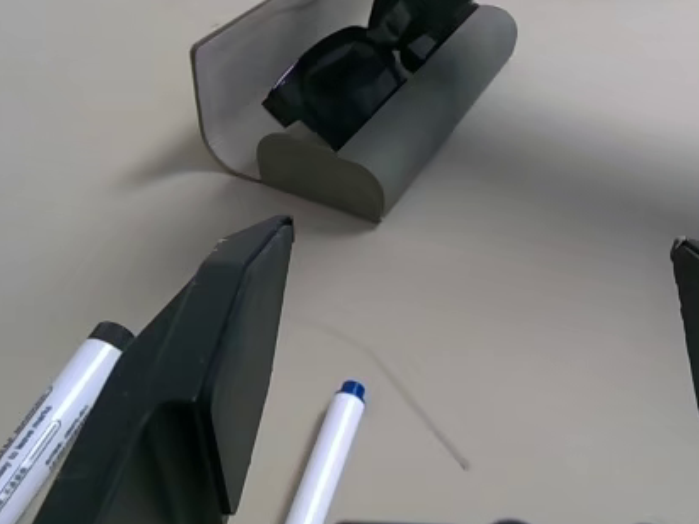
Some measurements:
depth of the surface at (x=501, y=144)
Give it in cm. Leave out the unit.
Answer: 30.6
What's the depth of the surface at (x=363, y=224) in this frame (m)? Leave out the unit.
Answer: 0.272
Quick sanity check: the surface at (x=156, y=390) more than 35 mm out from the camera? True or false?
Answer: True
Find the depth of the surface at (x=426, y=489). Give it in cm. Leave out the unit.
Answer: 19.6
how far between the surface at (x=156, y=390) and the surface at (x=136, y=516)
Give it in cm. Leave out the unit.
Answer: 1.4
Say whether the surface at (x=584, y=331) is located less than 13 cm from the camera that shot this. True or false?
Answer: False
